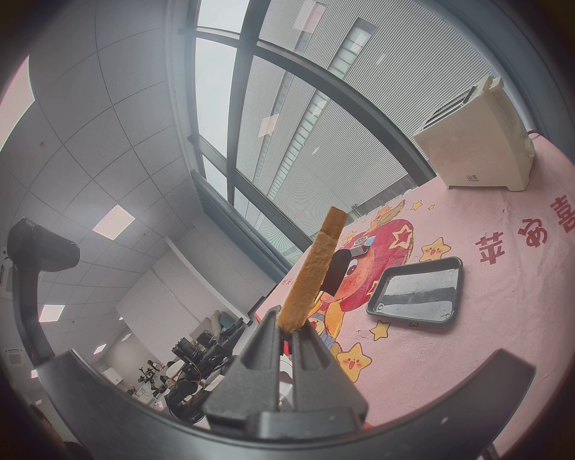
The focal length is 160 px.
- For the dark tray at (424, 291) to end up at the bread, does it shift right or left?
- left
- For the dark tray at (424, 291) to reach the bread, which depth direction relative to the camera is needed: farther or closer?
- closer
